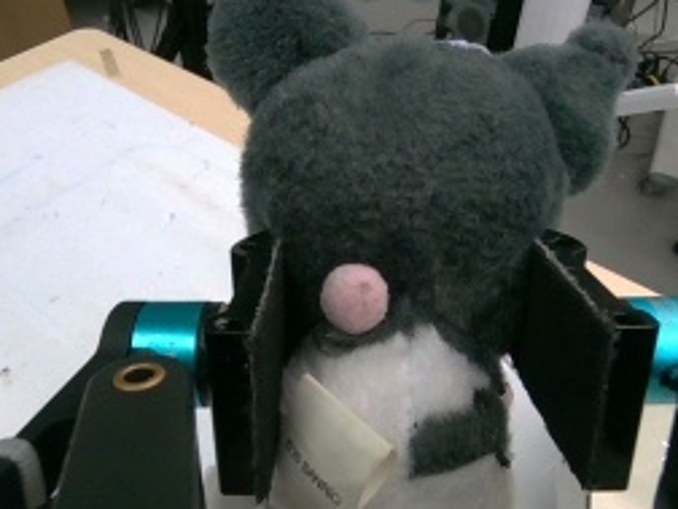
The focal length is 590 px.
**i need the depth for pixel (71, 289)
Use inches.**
15.5

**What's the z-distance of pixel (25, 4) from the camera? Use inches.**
67.0

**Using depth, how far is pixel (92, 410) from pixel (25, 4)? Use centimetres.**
201.1

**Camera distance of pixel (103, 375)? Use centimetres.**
6.9

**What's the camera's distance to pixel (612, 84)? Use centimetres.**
10.3

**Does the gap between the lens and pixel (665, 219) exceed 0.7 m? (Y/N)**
Y

